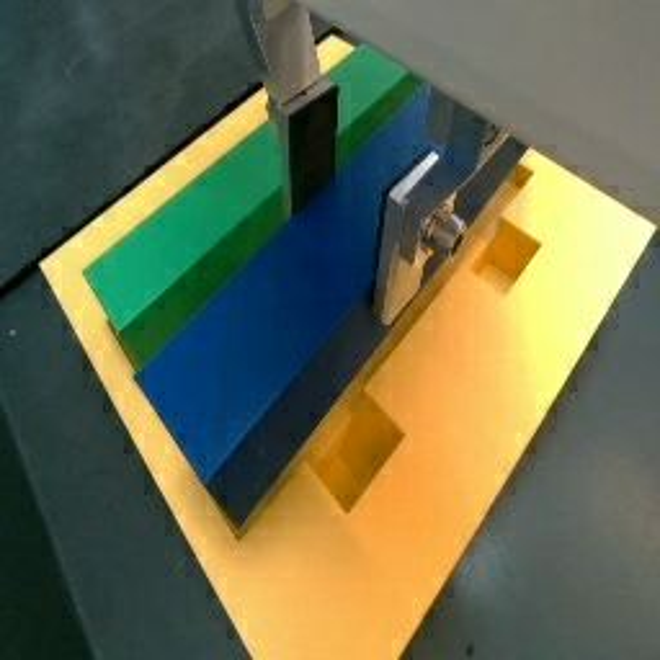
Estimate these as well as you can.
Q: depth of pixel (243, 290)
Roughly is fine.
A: 13 cm
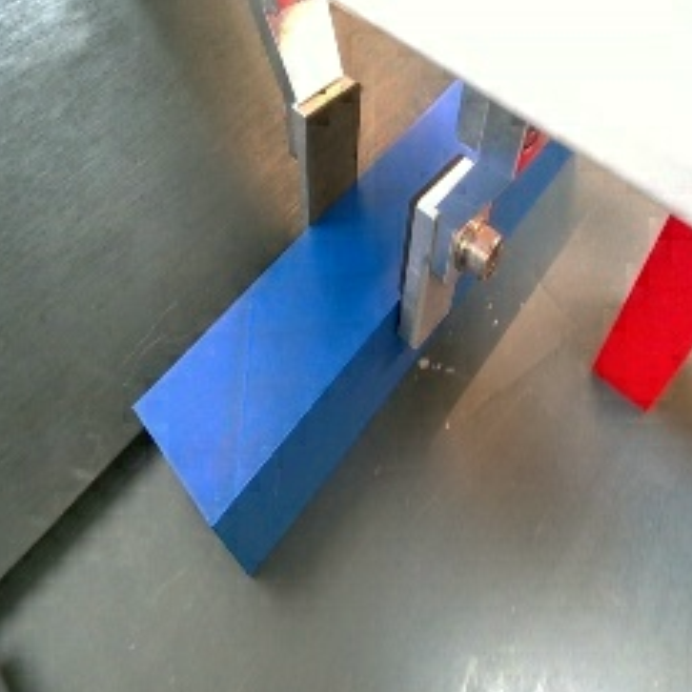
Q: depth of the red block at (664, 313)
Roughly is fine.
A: 13 cm
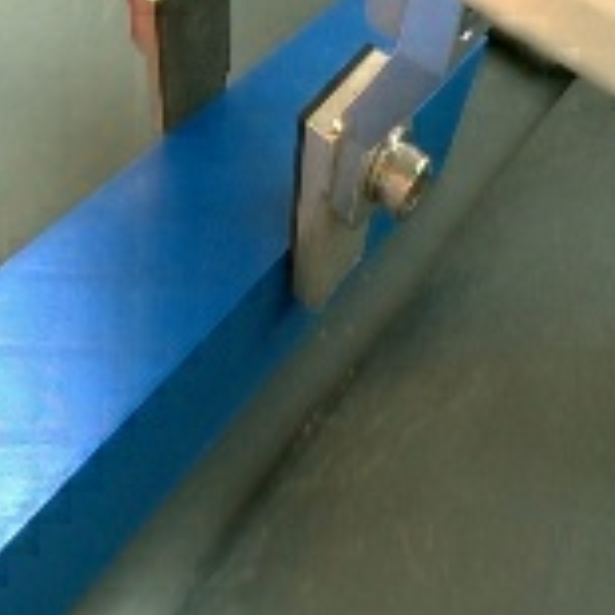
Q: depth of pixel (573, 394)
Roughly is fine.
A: 11 cm
